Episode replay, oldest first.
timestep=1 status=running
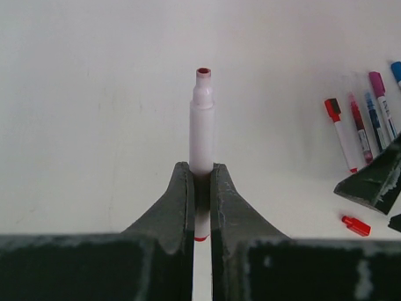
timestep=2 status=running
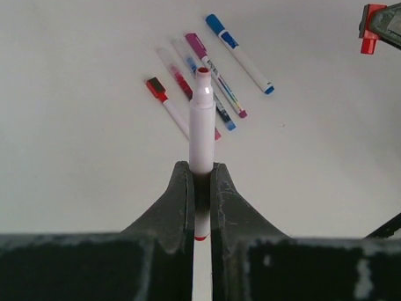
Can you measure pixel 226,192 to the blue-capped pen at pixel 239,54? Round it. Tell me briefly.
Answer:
Just about 40 centimetres.
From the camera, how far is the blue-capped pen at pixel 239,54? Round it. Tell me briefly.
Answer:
Close to 48 centimetres.
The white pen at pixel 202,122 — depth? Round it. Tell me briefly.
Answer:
That's 11 centimetres.
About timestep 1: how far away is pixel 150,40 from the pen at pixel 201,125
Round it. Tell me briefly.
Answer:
Just about 37 centimetres.
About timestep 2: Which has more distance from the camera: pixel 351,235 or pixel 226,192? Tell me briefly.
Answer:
Pixel 351,235 lies farther out.
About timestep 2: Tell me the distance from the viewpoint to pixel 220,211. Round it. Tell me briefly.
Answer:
Roughly 9 centimetres.
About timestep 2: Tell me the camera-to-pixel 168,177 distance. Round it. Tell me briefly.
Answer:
It's roughly 40 centimetres from the lens.
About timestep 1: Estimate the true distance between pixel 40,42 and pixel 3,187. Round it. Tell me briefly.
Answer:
Close to 18 centimetres.
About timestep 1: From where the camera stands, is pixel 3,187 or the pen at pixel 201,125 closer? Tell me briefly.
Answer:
Looks like the pen at pixel 201,125.
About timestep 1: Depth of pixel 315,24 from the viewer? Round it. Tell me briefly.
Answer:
Maybe 51 centimetres.
